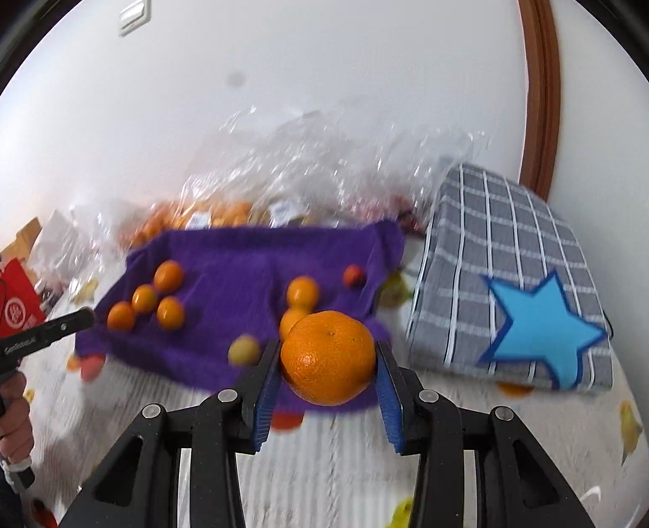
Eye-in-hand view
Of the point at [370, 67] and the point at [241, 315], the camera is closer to the point at [241, 315].
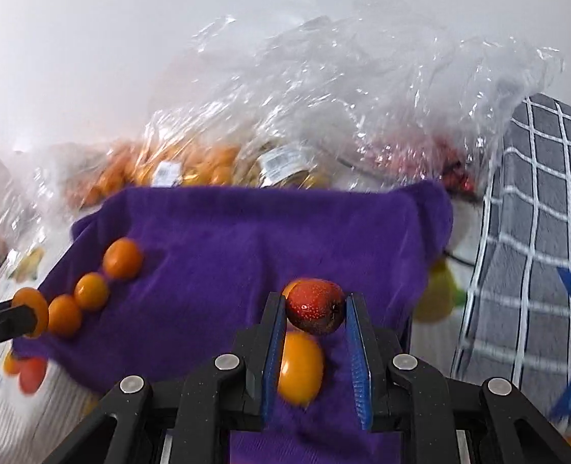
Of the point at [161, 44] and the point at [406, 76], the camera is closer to the point at [406, 76].
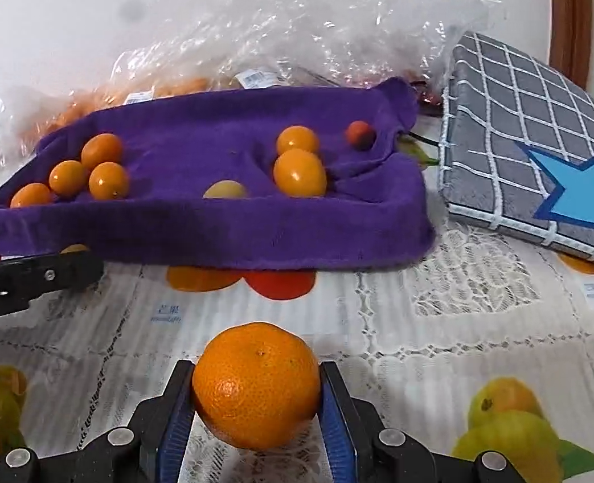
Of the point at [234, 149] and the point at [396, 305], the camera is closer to the point at [396, 305].
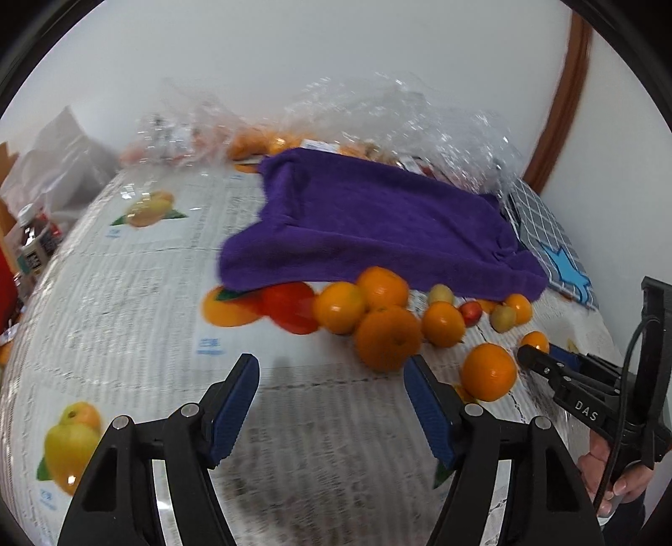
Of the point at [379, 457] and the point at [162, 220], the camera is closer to the point at [379, 457].
